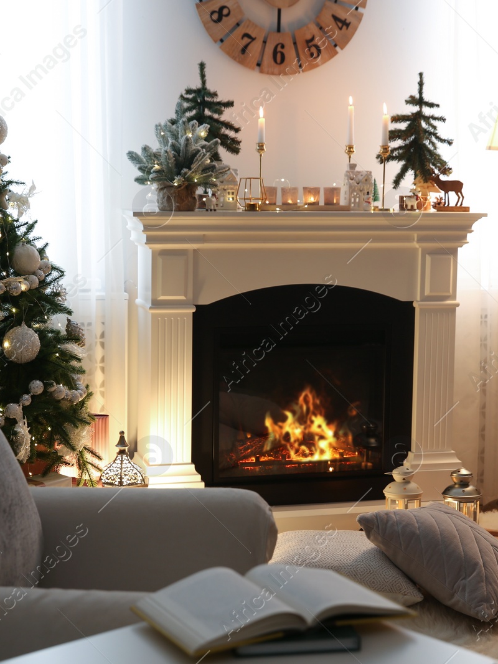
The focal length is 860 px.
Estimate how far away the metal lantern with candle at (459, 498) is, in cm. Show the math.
Endpoints: (454, 470), (478, 522)
Actual size ≈ 17.2 cm
Size in pixels = √((478 − 454)² + (522 − 470)²) = 57 px
Depth = focal length × actual size ÷ size in pixels = 860 × 17.2 ÷ 57 = 259.5 cm
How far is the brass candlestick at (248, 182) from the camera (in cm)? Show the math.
Endpoints: (256, 143), (258, 210)
Actual size ≈ 24.1 cm
Size in pixels = √((258 − 256)² + (210 − 143)²) = 67 px
Depth = focal length × actual size ÷ size in pixels = 860 × 24.1 ÷ 67 = 309.3 cm
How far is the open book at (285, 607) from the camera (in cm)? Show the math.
Endpoints: (134, 607), (409, 612)
Actual size ≈ 29.2 cm
Size in pixels = √((409 − 134)² + (612 − 607)²) = 275 px
Depth = focal length × actual size ÷ size in pixels = 860 × 29.2 ÷ 275 = 91.3 cm
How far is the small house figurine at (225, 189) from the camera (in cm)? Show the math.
Endpoints: (229, 168), (228, 210)
Actual size ≈ 14.4 cm
Size in pixels = √((229 − 228)² + (210 − 168)²) = 42 px
Depth = focal length × actual size ÷ size in pixels = 860 × 14.4 ÷ 42 = 294.9 cm
